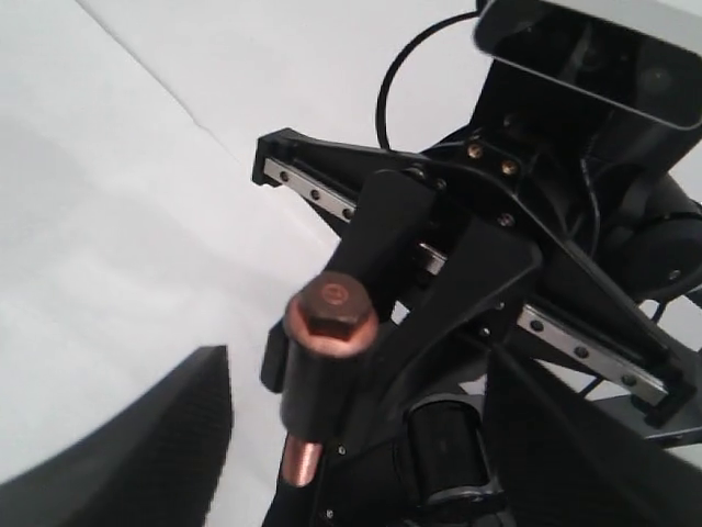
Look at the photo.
the point at column 74, row 464 range from camera: 72mm.
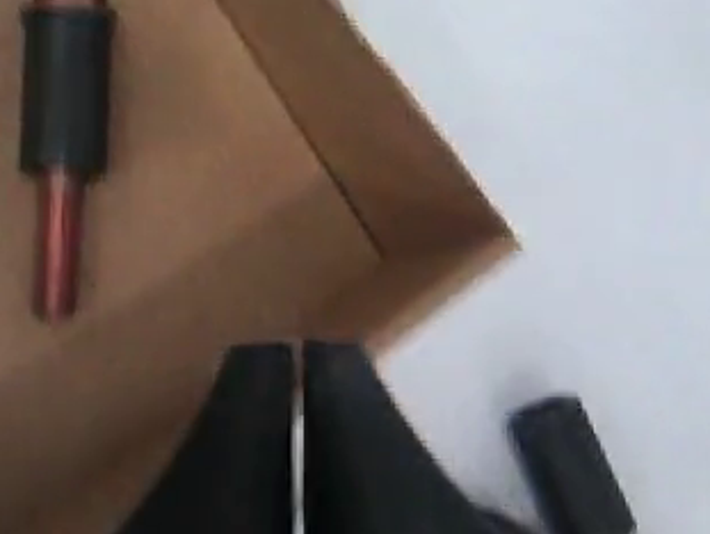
the point at column 546, row 247 range from camera: 280mm.
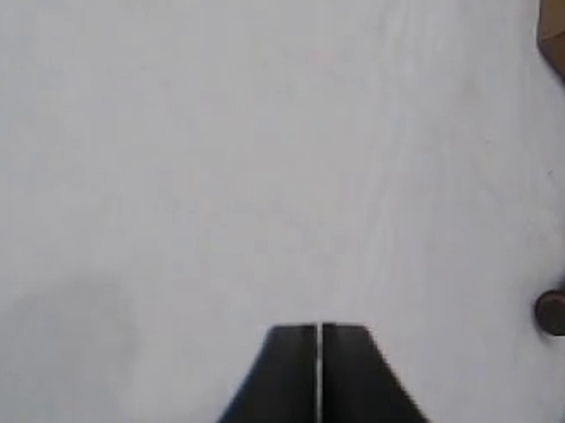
the point at column 553, row 345 range from camera: 353mm.
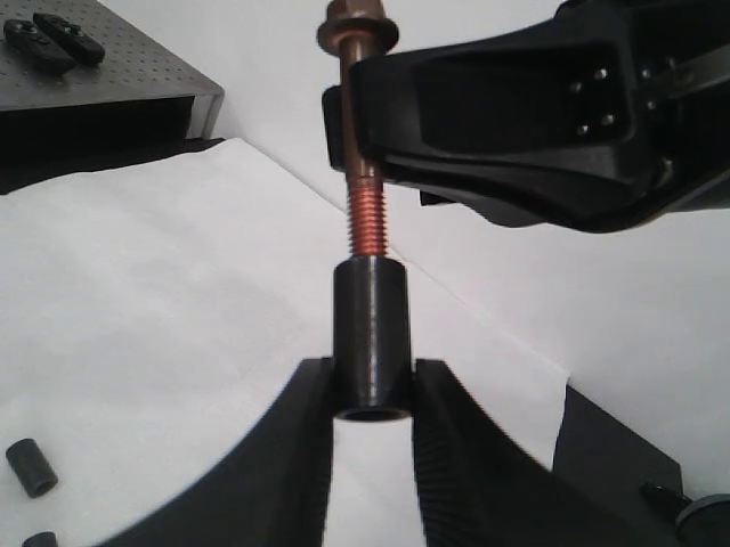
the point at column 694, row 323 range from camera: 604mm.
